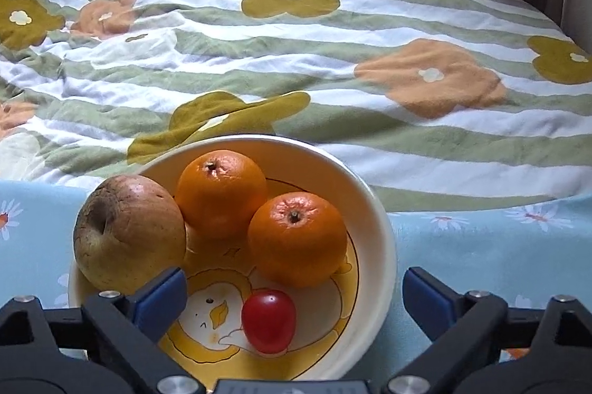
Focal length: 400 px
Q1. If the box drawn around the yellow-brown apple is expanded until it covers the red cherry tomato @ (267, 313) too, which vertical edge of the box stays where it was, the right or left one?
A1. left

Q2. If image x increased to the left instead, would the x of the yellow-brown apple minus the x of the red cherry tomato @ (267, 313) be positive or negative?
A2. positive

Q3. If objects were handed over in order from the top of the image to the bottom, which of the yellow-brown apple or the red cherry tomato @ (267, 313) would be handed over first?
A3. the yellow-brown apple

